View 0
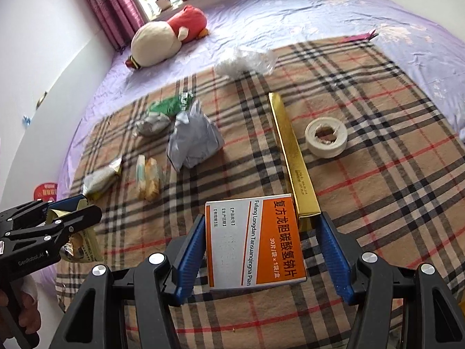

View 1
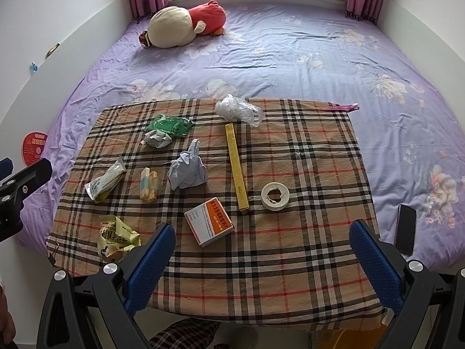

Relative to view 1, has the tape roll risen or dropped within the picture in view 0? risen
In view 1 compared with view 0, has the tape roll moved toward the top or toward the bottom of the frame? toward the bottom
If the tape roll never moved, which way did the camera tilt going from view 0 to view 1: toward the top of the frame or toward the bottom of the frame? toward the top of the frame
